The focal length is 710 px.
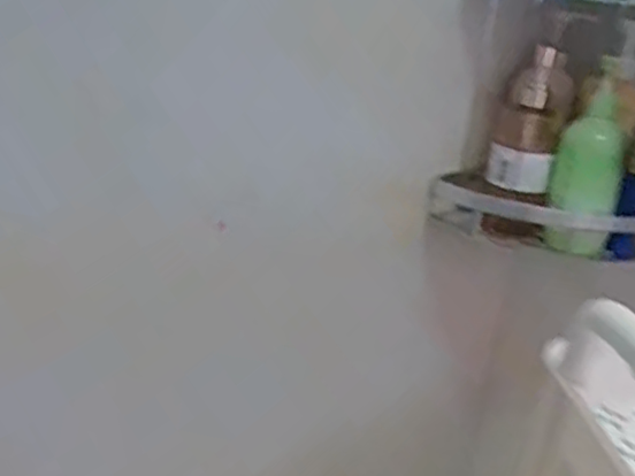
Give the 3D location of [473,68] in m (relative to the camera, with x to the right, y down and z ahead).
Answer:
(0.184, -0.201, 0.840)

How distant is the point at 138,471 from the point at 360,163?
0.497 metres

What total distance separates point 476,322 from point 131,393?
1.751 ft

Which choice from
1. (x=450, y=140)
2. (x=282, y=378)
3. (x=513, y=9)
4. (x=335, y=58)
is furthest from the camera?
(x=282, y=378)

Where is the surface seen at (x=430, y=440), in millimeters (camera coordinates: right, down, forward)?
(183, 328, 1150)

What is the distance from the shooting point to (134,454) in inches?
36.45

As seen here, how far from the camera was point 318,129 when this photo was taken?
78.8cm

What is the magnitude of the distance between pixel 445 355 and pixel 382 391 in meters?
0.115

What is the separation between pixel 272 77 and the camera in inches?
26.01

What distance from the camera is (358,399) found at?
1087 millimetres

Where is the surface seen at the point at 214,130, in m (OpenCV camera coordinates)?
(-0.092, -0.097, 0.644)

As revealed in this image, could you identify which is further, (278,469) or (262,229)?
(278,469)

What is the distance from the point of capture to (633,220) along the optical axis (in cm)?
79.3

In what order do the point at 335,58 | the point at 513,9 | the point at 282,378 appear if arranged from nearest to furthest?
the point at 335,58 → the point at 513,9 → the point at 282,378

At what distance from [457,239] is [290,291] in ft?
0.867

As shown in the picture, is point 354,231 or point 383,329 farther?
point 383,329

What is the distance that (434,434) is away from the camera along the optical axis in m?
1.148

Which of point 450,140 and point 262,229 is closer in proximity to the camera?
point 262,229

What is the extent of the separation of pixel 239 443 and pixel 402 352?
0.903 feet

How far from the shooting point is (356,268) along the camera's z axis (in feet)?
3.205

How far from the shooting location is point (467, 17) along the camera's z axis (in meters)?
0.796

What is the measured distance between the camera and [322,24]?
26.12 inches

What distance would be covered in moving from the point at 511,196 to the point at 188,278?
0.380 m
